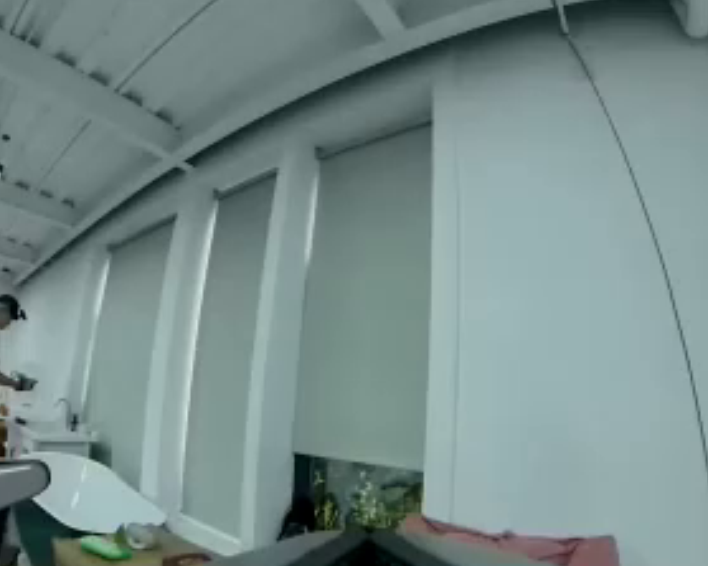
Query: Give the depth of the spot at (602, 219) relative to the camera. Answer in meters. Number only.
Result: 1.060
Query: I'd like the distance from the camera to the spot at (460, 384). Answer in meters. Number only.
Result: 1.156
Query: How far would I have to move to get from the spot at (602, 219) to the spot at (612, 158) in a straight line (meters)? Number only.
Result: 0.227
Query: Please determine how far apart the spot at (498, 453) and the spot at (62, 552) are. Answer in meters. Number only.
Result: 1.663
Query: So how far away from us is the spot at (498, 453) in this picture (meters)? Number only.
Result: 1.015
